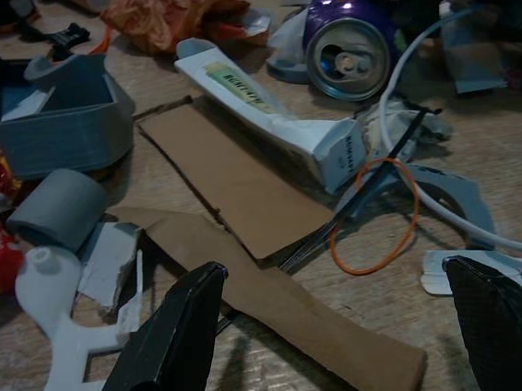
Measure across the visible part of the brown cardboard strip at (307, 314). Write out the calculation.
Real size ≈ 12.5 cm
Opposite edges: (156, 210), (417, 390)
Size in pixels = √((417 - 156)² + (390 - 210)²) = 317 px
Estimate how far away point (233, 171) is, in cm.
19.2
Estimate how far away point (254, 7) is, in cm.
29.5
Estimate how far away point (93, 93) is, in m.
0.230
